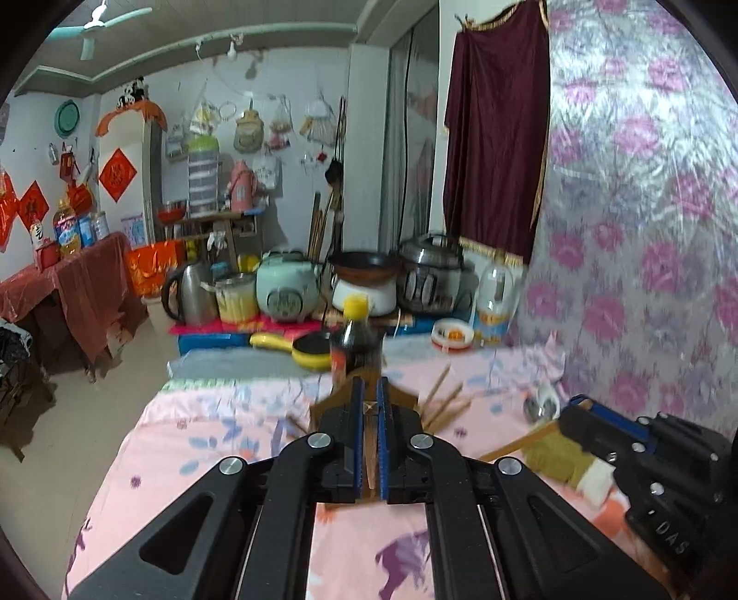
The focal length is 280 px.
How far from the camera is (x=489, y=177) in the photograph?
85.1cm

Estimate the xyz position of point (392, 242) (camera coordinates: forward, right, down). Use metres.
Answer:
(2.315, 0.185, -0.600)

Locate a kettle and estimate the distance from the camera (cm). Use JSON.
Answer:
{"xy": [194, 295], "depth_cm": 84.8}

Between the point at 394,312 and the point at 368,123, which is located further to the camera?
the point at 368,123

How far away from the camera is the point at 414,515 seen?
32.4 cm

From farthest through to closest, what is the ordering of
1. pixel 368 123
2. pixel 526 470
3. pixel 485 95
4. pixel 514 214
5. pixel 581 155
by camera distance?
pixel 368 123 → pixel 485 95 → pixel 514 214 → pixel 581 155 → pixel 526 470

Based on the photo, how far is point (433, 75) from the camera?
1772 mm

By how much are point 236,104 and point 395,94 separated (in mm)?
1292

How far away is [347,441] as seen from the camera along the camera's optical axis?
3.25 inches

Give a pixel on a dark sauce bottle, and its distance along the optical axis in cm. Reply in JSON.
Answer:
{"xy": [355, 341], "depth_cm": 37.5}

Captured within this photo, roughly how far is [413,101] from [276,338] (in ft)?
7.304

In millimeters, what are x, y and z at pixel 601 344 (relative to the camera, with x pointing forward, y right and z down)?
(500, 540, 69)

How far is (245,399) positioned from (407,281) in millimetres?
652

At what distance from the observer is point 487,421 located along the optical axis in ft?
1.641

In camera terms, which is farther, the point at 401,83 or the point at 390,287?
the point at 401,83

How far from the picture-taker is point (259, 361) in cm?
72.1

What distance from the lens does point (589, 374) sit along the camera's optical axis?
0.534m

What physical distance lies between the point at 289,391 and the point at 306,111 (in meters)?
2.210

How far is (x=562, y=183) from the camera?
20.75 inches

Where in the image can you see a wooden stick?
[521, 443]
